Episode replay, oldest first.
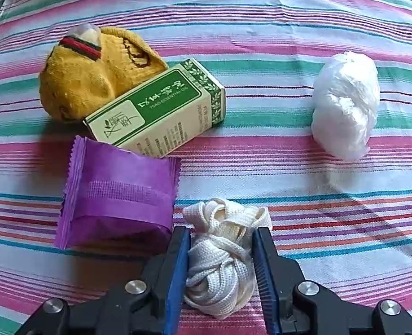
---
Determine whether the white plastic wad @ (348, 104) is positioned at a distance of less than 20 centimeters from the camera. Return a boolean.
True
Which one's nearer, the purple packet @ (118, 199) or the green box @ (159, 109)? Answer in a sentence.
Looking at the purple packet @ (118, 199) and the green box @ (159, 109), what sits nearer the lens is the purple packet.
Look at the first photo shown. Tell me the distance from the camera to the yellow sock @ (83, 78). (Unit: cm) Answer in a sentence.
Looking through the camera, the yellow sock @ (83, 78) is about 13.4 centimeters away.
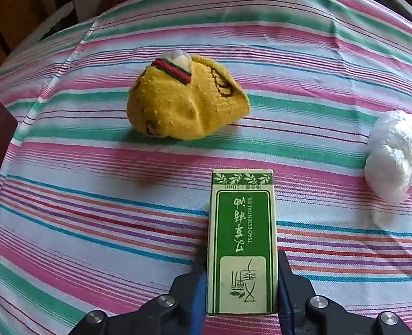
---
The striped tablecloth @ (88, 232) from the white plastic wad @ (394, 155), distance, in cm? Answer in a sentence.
Measured point to point, the striped tablecloth @ (88, 232) and the white plastic wad @ (394, 155) are 19.9 centimeters apart.
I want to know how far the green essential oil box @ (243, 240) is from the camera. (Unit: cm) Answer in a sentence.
The photo places the green essential oil box @ (243, 240) at a depth of 10.0 centimeters.
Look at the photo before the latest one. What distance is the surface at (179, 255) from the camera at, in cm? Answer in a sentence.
Seen from the camera, the surface at (179, 255) lies at a depth of 10.0 centimeters.
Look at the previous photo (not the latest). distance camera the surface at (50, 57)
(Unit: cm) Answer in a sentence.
The surface at (50, 57) appears at a camera distance of 13.0 centimeters.
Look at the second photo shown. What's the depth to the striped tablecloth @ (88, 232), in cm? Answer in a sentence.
The camera is separated from the striped tablecloth @ (88, 232) by 14.3 centimeters.
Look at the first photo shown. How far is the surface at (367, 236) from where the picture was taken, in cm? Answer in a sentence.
The z-distance from the camera to the surface at (367, 236) is 12.9 centimeters.
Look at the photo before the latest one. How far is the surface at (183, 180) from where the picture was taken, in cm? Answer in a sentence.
The z-distance from the camera to the surface at (183, 180) is 15.0 centimeters.
